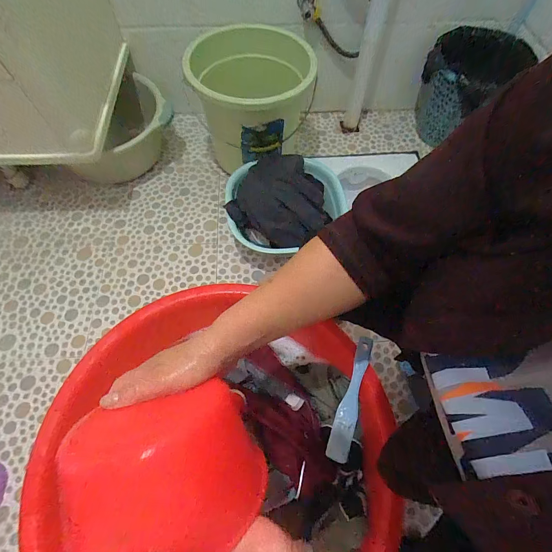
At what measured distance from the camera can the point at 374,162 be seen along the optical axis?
3.325 feet

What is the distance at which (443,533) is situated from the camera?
0.401 m

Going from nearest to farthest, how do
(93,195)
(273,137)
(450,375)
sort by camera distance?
(450,375)
(273,137)
(93,195)

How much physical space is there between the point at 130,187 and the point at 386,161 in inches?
32.43

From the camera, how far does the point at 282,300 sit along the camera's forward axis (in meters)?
0.299

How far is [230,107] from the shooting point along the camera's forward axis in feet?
2.243

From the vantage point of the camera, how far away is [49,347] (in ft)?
2.308

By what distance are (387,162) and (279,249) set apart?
0.559 metres

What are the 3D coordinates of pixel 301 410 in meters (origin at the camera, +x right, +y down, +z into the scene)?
(0.045, 0.240, 0.539)

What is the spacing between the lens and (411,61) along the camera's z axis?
3.454 feet

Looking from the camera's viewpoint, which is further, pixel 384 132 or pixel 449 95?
pixel 384 132

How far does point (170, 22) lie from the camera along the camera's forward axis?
89.8cm

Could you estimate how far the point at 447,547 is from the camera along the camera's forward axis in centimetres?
39.2

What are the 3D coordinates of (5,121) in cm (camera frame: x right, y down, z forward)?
(-54.7, -31.2, 61.2)

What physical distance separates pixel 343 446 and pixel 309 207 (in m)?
0.518

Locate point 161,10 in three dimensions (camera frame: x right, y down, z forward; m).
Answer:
(-0.323, -0.747, 0.850)

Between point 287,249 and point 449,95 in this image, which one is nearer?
point 287,249

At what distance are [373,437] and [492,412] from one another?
0.341 m

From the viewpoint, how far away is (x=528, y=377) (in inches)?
6.84

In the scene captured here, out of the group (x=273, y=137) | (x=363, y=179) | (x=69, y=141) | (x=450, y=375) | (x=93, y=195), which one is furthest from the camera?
(x=363, y=179)

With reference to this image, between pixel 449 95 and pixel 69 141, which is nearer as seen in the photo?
pixel 69 141

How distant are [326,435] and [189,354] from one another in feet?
1.128

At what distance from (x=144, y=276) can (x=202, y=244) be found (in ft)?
0.572
